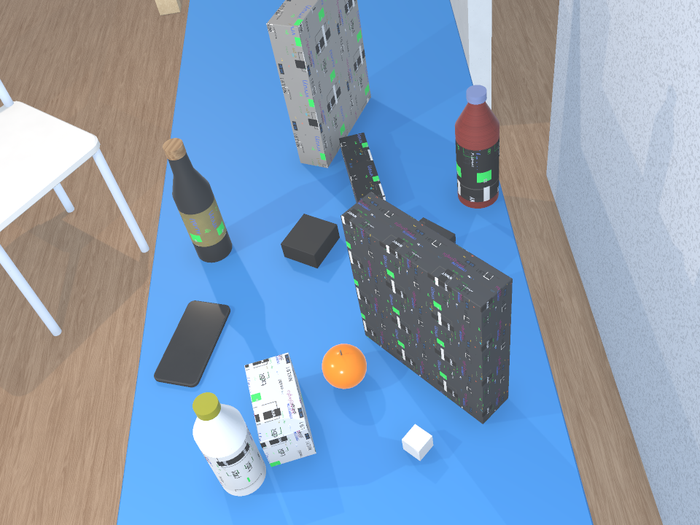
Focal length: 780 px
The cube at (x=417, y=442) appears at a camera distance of 996 mm.
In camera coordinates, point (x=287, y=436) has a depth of 986 mm.
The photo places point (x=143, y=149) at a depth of 2868 mm.
